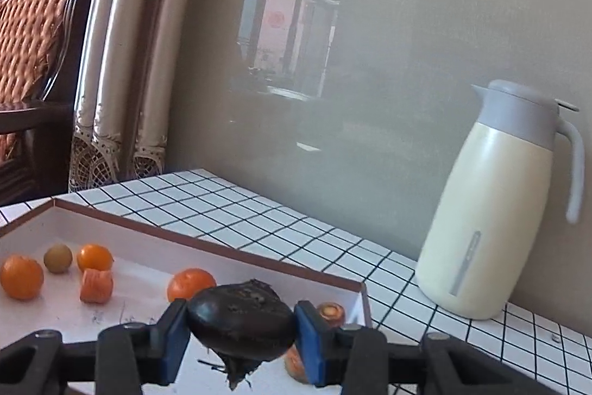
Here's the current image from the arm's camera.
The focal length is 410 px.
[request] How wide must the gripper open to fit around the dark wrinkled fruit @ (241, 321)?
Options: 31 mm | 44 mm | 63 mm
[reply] 31 mm
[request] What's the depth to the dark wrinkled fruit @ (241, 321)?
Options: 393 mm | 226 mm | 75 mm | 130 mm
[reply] 130 mm
